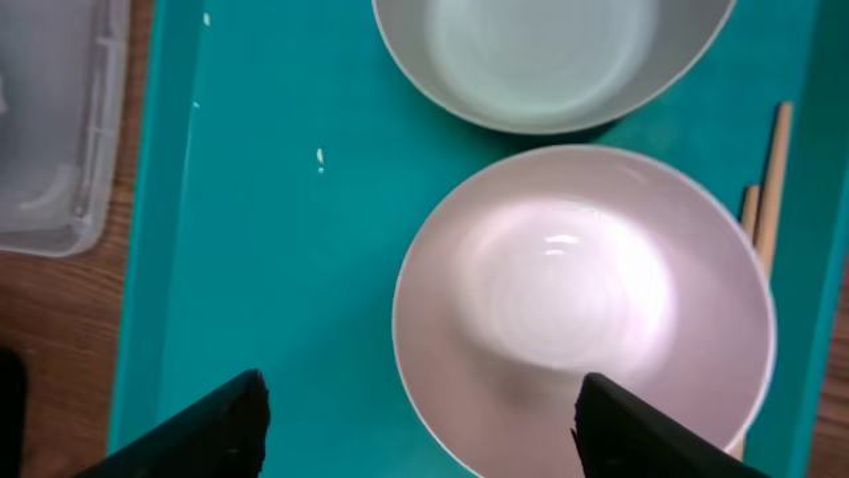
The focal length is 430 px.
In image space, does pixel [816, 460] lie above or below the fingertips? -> below
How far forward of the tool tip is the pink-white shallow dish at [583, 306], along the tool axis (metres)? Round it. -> around 0.08 m
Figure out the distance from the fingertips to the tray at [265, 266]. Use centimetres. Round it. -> around 14 cm
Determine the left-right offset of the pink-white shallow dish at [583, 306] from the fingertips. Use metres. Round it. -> 0.07 m right
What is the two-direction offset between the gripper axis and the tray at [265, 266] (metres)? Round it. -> 0.08 m left and 0.03 m down
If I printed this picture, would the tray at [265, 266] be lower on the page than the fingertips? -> no
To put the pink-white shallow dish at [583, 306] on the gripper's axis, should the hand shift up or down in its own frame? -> down
